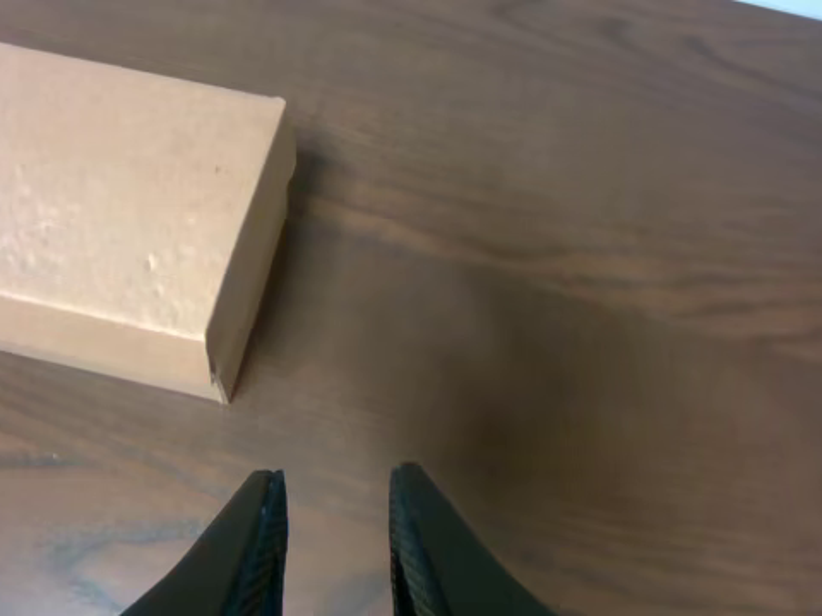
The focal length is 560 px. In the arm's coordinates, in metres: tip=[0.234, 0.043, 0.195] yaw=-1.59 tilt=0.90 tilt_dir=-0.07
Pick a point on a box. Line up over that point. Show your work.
Box: at (41, 190)
Going straight down, the gripper lands at: (312, 559)
Error right in the image ≈ -0.122 m
Error up in the image ≈ 0.139 m
Image right, in the arm's axes = (cos(yaw), sin(yaw)) = (cos(-1.59), sin(-1.59)) = (-0.019, -1.000)
Image up, in the arm's axes = (-sin(yaw), cos(yaw)) = (1.000, -0.019)
Move = error right × image right + error up × image up = -0.122 × (-0.019, -1.000) + 0.139 × (1.000, -0.019) = (0.141, 0.119) m
Goal = tip + move = (0.234, 0.043) + (0.141, 0.119) = (0.375, 0.162) m
Length of the move = √(0.141² + 0.119²) = 0.185 m
Lined up before moving (within 0.02 m)? 0.185 ≥ 0.02, so no
